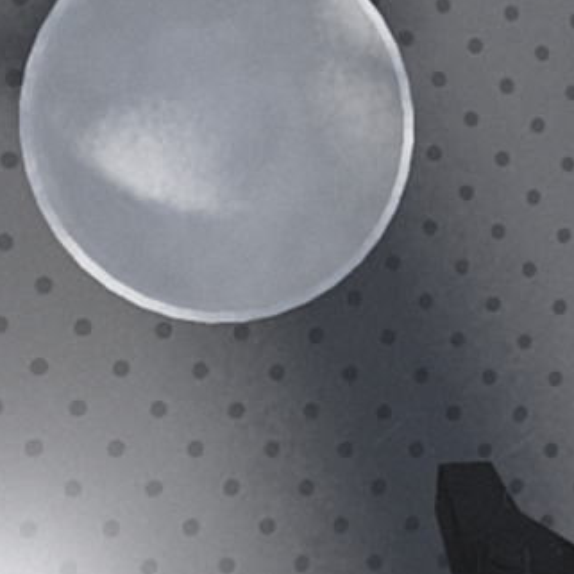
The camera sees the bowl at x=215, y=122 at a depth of 32 centimeters.
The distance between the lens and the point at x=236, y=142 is 32 centimeters.
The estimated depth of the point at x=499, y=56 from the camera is 34 centimeters.
